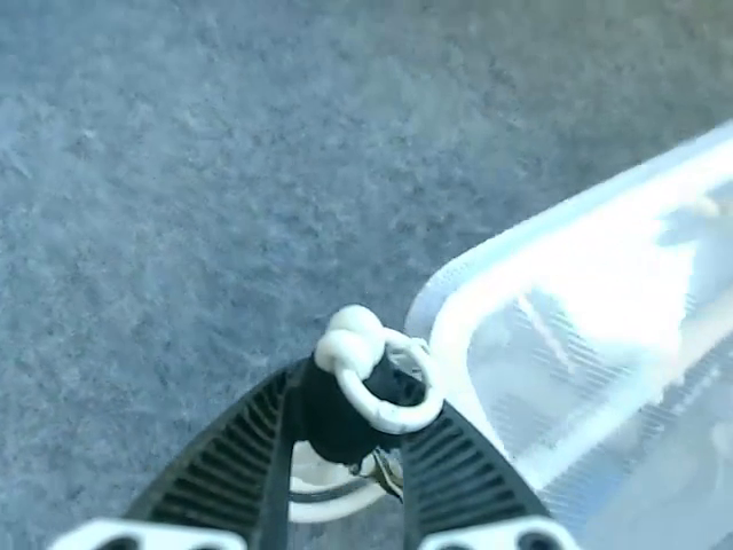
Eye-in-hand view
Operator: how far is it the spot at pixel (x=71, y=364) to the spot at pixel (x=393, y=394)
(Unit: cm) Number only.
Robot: 14.5
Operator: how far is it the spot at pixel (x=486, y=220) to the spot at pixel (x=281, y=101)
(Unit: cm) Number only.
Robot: 11.7
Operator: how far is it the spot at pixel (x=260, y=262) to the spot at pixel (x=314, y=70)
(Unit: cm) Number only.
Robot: 11.3
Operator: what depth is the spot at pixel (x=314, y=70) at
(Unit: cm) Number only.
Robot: 26.6
